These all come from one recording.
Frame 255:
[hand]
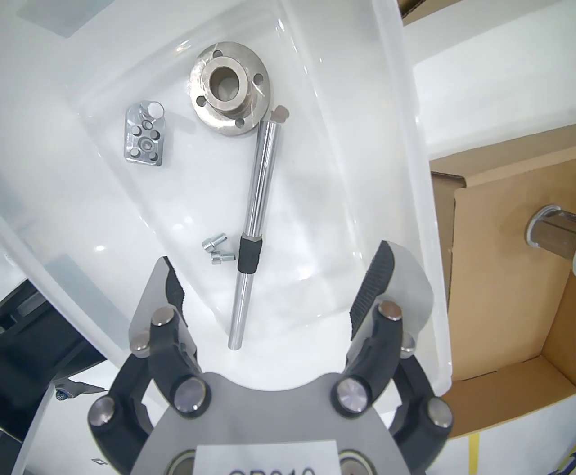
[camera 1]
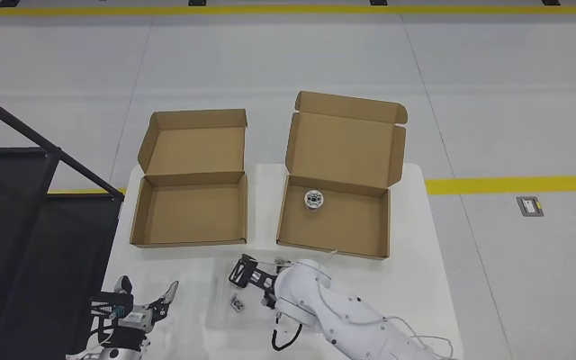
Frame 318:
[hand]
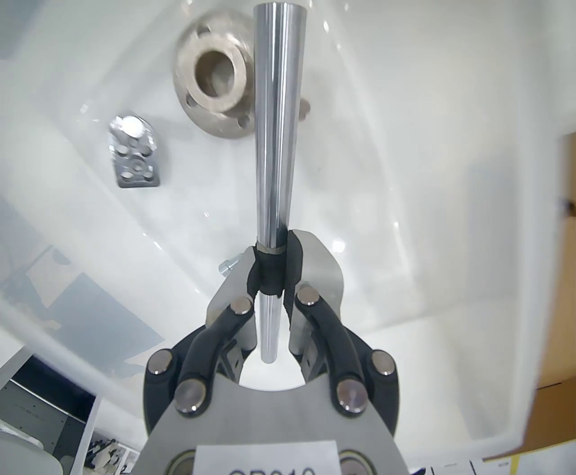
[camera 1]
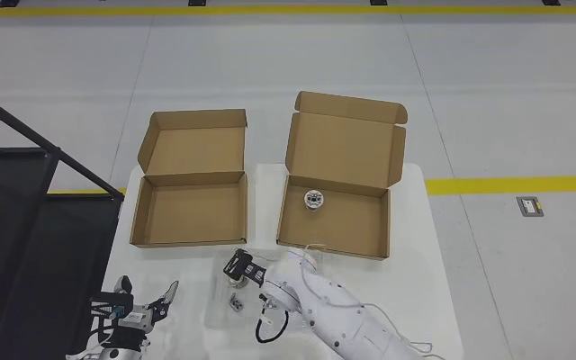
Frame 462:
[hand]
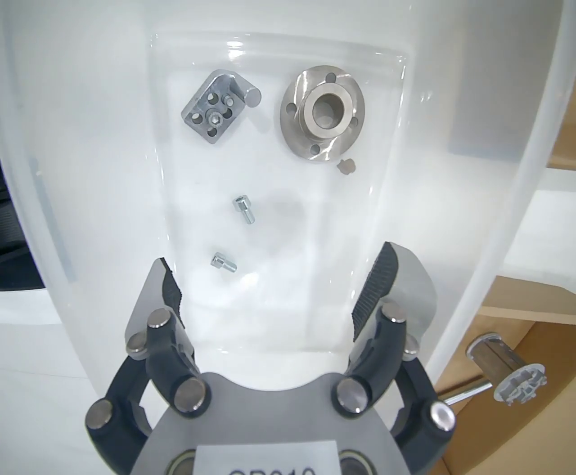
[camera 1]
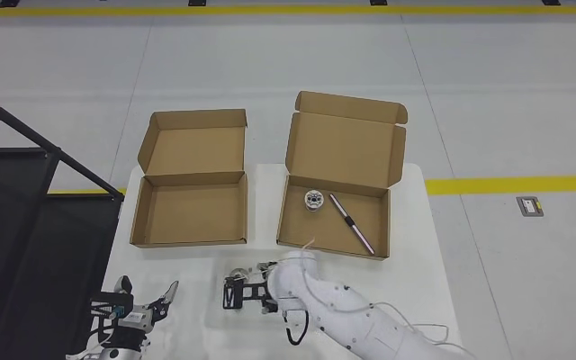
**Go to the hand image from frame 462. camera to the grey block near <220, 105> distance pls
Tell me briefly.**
Roughly 13.9 cm from the viewpoint.

